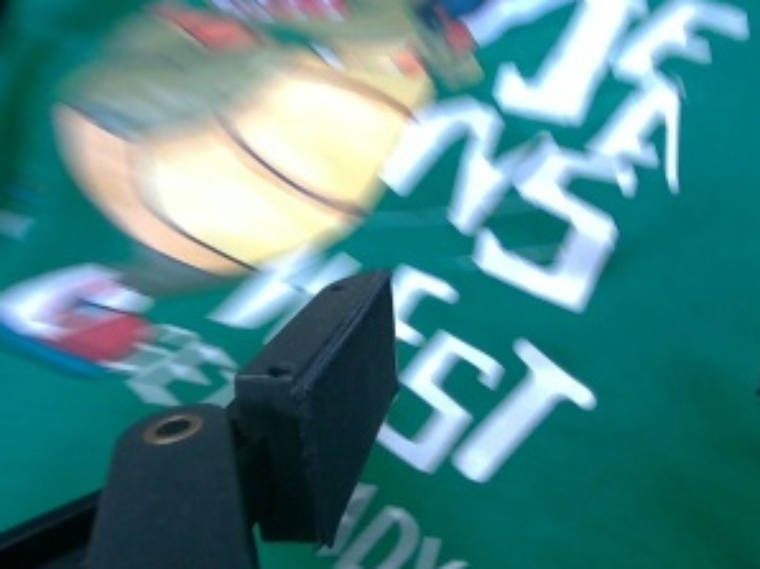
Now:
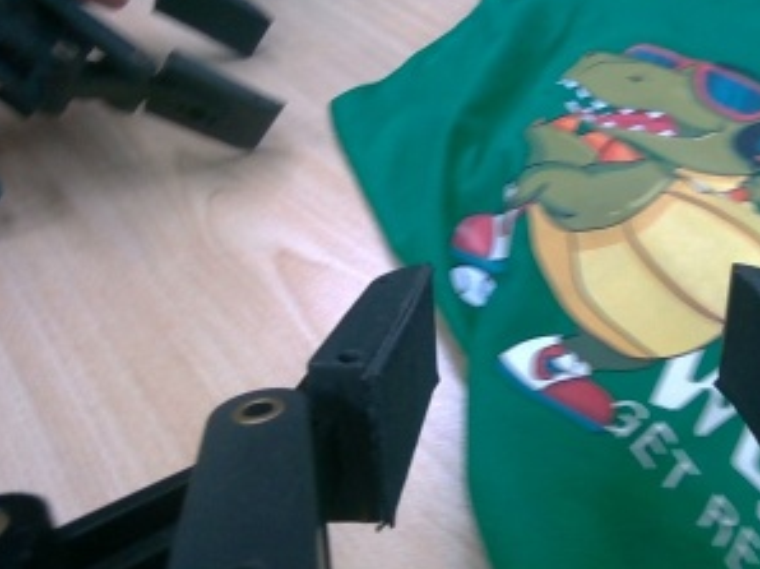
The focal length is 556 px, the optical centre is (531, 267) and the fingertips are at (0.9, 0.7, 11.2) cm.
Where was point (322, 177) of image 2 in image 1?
out of view
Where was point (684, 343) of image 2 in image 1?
[288, 242]
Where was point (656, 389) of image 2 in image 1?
[225, 303]
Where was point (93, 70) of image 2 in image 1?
out of view
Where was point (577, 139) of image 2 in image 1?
[185, 32]
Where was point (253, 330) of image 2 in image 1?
out of view
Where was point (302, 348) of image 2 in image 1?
out of view
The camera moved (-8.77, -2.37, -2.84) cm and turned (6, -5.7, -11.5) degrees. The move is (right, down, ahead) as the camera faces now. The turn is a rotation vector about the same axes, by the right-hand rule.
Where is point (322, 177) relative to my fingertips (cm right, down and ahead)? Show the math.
In image 1: out of view, so can't triangulate
Depth by eye ≈ 20.8 cm
Right of the camera = (x - centre x) · depth / focal length = (322 - 531) · 20.8 / 556 = -7.8 cm
Down from the camera = (y - centre y) · depth / focal length = (177 - 267) · 20.8 / 556 = -3.4 cm
Offset = (right, down, depth) - fingertips = (-7.8, -3.4, 20.8) - (0.9, 0.7, 11.2) = (-8.7, -4.1, 9.6) cm
Between the fingers? no
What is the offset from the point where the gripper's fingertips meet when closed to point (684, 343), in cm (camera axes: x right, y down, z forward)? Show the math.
In image 1: (288, 242)
Lens distortion: small
Without the rotation = (288, 242) rotated by (-6, 5.7, 11.5) degrees = (355, 259)
Parallax in x = 355 - 684 = -329 px
Pixels from centre = 355 - 531 = -176 px
Depth = (focal length · move right - pixels from centre · move ahead) / parallax = (556 · (-8.77) - (-176) · (-2.84)) / (-329) = (-4876.12 - 499.84) / (-329) = -5375.96 / (-329) = 16.3 cm
Right of the camera = (x - centre x) · depth / focal length = (684 - 531) · 16.3 / 556 = 4.5 cm
Down from the camera = (y - centre y) · depth / focal length = (343 - 267) · 16.3 / 556 = 2.2 cm
Offset = (right, down, depth) - fingertips = (4.5, 2.2, 16.3) - (0.9, 0.7, 11.2) = (3.6, 1.5, 5.1) cm
Between the fingers? no
